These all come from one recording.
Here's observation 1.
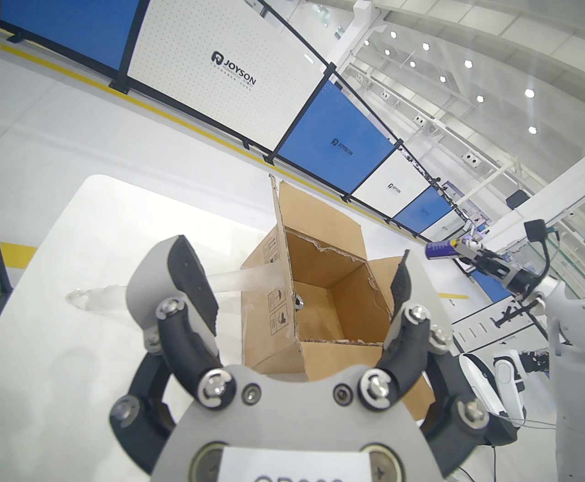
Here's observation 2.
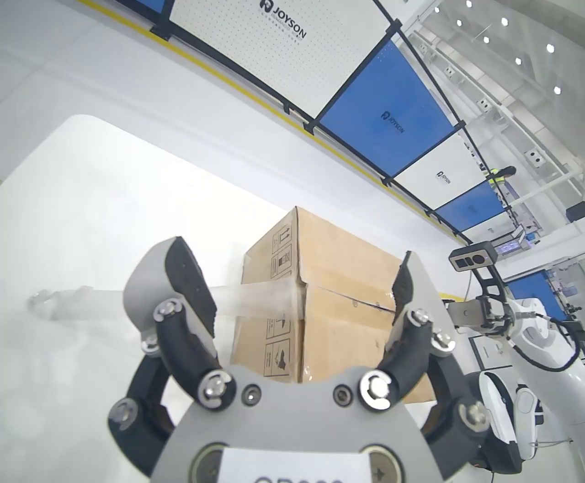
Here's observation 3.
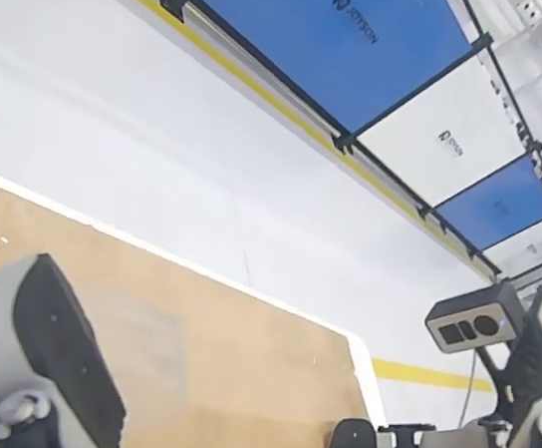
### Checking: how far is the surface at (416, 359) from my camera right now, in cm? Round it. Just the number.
260

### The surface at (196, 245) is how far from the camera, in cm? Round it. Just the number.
162

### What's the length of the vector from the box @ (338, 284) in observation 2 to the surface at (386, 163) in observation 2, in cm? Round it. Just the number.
301

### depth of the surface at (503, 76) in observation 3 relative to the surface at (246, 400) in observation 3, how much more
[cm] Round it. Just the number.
275

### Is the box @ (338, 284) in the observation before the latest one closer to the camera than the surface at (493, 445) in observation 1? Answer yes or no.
yes

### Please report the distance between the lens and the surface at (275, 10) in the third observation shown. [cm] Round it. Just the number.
248

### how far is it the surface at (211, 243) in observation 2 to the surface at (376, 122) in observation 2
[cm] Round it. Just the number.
259

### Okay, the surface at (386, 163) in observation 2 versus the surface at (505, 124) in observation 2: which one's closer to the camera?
surface at (386, 163) in observation 2

